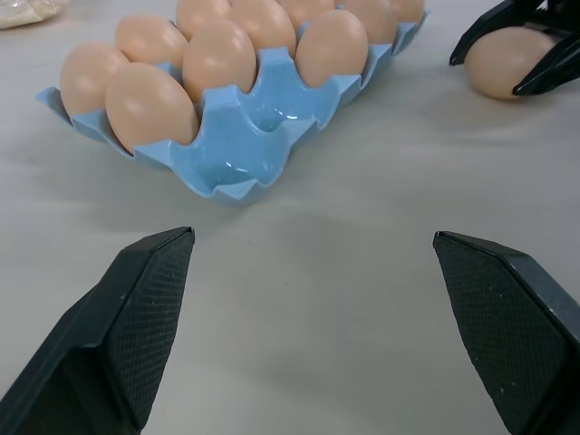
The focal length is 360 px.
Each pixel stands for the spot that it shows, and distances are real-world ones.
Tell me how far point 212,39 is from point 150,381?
0.559 feet

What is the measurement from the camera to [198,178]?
6.48 inches

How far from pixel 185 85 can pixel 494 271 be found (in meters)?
0.172

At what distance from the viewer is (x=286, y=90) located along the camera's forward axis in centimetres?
19.8

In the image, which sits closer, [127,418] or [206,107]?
[127,418]

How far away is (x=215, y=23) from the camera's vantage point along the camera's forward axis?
19.1 cm

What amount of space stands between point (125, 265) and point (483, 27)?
26.0cm

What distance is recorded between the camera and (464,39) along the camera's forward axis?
23.5cm

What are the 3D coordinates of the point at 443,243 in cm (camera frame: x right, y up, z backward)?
(4.3, -0.7, -9.9)

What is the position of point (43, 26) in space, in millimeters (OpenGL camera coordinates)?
(-238, 187, -342)

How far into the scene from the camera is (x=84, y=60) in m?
0.178

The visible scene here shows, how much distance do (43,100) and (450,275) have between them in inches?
8.06

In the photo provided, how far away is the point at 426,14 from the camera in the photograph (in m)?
0.255

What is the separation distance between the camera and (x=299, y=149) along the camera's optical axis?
0.213 meters

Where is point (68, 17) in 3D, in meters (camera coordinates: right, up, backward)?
(-0.222, 0.202, -0.354)

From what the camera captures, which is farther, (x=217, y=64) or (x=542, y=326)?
(x=217, y=64)

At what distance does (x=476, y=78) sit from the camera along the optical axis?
0.725 ft

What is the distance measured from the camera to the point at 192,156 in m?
0.165

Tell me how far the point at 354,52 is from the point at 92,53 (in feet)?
0.449

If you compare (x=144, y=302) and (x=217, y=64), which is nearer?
(x=144, y=302)

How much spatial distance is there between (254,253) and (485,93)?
19.8 centimetres
